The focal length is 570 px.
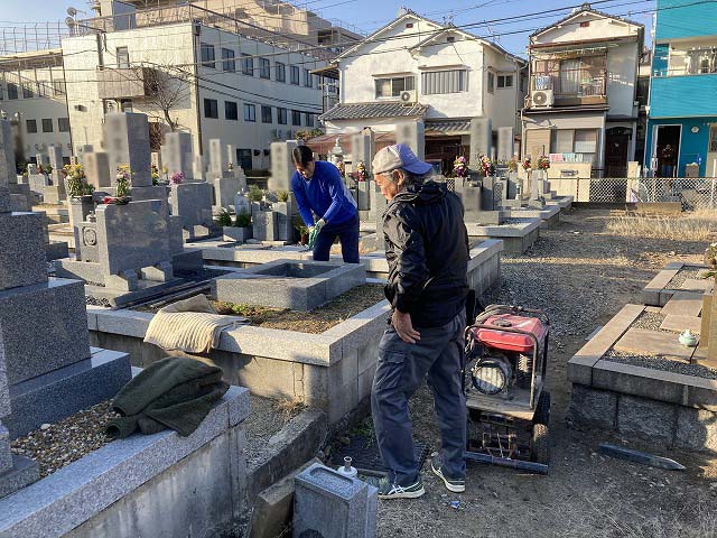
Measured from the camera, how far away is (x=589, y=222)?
661 inches

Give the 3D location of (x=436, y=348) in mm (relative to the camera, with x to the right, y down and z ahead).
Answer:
(458, 465, 3355)

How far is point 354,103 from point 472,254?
24.3m

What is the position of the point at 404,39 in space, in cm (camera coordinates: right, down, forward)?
(239, -1177, 2928)

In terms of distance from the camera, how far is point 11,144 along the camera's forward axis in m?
3.90

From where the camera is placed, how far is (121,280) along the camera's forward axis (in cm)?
631

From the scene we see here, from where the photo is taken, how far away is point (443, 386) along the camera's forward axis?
357cm

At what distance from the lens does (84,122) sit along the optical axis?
1355 inches

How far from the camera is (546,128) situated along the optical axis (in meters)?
26.3

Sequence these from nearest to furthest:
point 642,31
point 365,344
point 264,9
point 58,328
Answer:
point 58,328 → point 365,344 → point 642,31 → point 264,9

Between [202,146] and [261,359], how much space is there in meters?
29.4

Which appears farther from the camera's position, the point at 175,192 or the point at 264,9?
the point at 264,9

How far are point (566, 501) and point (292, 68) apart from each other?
38.5 meters

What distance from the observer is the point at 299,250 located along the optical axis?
8.82 m

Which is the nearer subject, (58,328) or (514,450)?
(58,328)

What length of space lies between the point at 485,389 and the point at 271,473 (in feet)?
5.30

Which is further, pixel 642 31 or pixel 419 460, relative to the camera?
pixel 642 31

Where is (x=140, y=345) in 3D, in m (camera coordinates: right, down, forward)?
(-1.98, 0.70, 5.18)

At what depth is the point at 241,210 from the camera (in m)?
11.4

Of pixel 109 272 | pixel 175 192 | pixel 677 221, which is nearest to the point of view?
pixel 109 272

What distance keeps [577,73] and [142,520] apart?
93.1 ft

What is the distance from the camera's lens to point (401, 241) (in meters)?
3.13

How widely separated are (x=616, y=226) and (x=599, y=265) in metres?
4.85
